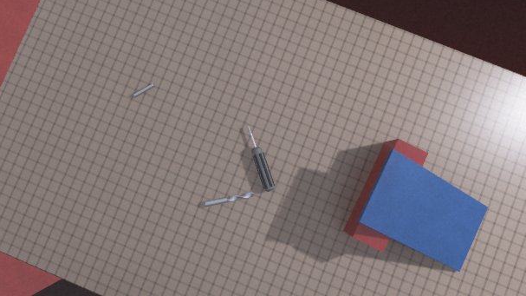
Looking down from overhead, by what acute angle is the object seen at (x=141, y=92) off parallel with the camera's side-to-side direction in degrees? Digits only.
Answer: 30
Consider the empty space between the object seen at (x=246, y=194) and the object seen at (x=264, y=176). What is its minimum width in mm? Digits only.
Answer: 15
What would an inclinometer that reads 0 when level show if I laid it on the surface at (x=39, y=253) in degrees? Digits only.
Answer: 0
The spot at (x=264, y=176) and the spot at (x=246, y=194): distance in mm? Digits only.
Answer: 37
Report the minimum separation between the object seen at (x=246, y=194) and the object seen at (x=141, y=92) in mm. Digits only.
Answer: 176
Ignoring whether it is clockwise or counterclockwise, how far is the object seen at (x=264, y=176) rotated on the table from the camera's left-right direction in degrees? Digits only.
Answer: 71
